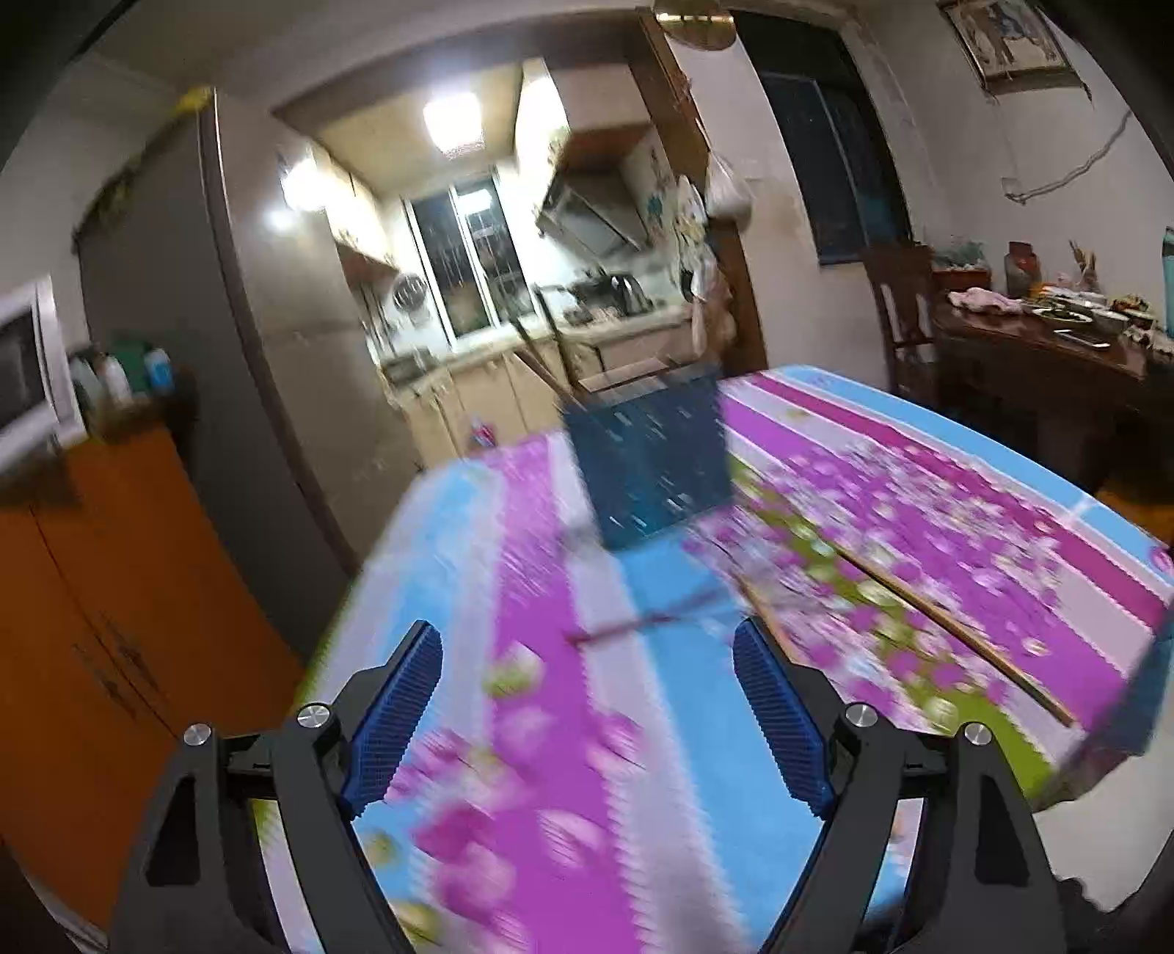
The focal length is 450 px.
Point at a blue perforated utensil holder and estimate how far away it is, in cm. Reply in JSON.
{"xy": [650, 439], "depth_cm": 37.4}
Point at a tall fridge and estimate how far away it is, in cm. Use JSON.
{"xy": [266, 359], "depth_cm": 68.8}
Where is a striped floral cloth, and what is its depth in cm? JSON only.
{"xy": [596, 796], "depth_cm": 20.5}
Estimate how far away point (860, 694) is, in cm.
20.6
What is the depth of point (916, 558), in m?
0.275
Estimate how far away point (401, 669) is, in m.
0.088
